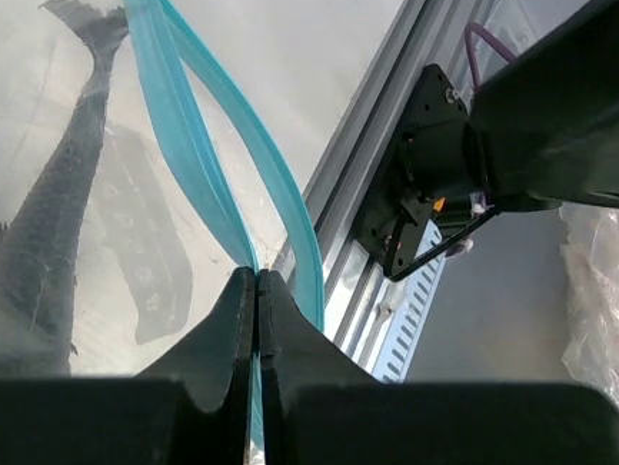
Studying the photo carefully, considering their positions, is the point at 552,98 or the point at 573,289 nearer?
the point at 552,98

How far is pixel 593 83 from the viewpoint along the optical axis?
0.186 metres

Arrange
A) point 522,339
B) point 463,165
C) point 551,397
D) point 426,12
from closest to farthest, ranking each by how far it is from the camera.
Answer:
point 551,397 → point 463,165 → point 426,12 → point 522,339

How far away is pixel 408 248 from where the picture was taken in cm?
47.0

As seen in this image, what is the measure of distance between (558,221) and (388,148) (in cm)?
33.5

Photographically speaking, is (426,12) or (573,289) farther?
(573,289)

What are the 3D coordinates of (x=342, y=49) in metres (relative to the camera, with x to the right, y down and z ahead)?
(0.026, -0.147, 0.446)

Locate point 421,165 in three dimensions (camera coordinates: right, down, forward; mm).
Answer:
(90, -55, 458)

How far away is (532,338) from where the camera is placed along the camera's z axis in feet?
2.078

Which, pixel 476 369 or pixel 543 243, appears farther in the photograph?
pixel 543 243

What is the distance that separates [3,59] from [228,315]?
234 mm

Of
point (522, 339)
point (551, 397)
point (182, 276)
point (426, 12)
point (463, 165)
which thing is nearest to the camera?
point (551, 397)

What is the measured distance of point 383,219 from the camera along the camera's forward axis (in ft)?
1.478

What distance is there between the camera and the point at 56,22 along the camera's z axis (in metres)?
0.285

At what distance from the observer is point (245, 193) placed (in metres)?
0.367

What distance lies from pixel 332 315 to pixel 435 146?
15.7 cm

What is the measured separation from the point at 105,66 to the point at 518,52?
1.695 feet

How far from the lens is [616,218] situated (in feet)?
2.096

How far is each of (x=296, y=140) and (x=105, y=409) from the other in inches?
15.02

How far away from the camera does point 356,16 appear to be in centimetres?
46.1

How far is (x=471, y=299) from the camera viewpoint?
21.71 inches

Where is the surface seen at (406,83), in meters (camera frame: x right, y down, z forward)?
(0.086, -0.132, 0.497)

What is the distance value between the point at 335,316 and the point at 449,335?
15.1 centimetres
